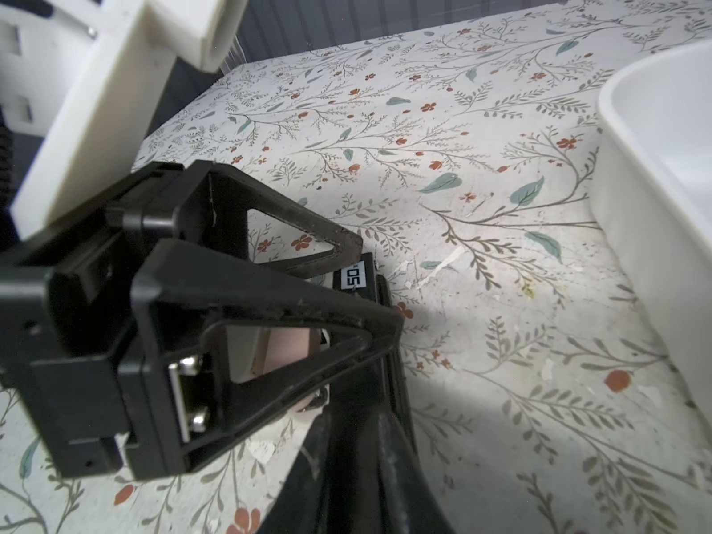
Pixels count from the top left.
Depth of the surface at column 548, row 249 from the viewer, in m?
0.178
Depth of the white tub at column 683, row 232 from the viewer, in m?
0.102
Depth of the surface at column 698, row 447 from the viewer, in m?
0.113
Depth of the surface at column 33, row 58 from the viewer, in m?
0.080
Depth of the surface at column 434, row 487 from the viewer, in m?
0.127
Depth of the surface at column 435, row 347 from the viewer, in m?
0.162
